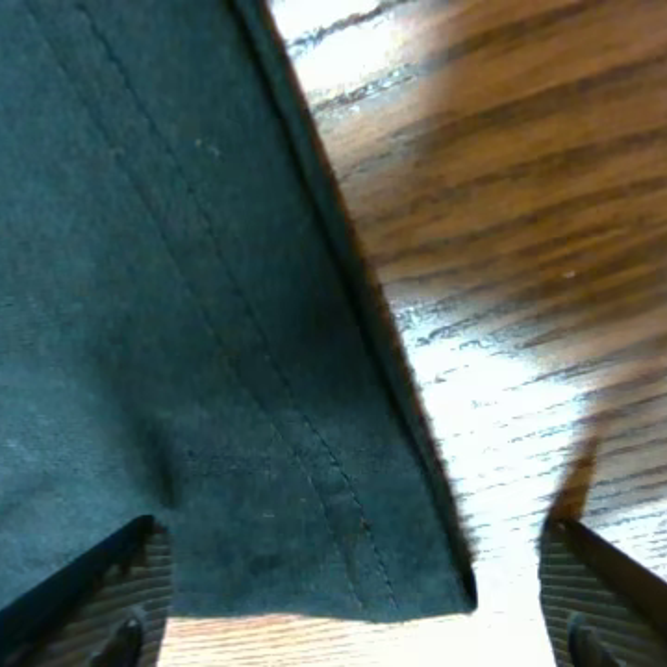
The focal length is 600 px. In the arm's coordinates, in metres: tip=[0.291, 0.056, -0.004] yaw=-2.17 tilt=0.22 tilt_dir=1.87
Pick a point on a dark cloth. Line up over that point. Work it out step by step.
Dark cloth: at (73, 358)
Where the gripper would land: (358, 522)
Error right in the picture ≈ -0.042 m
Error up in the picture ≈ 0.031 m
Picture right, in the arm's axes = (cos(yaw), sin(yaw)) = (cos(-2.17), sin(-2.17)) = (-0.564, -0.826)
Picture up, in the arm's axes = (-sin(yaw), cos(yaw)) = (0.826, -0.564)
Move = error right × picture right + error up × picture up = -0.042 × (-0.564, -0.826) + 0.031 × (0.826, -0.564) = (0.049, 0.017) m
New position = tip + move = (0.291, 0.056) + (0.049, 0.017) = (0.340, 0.073) m
Length of the move = √(0.049² + 0.017²) = 0.052 m
Already lined up (within 0.02 m)? 0.052 ≥ 0.02, so no
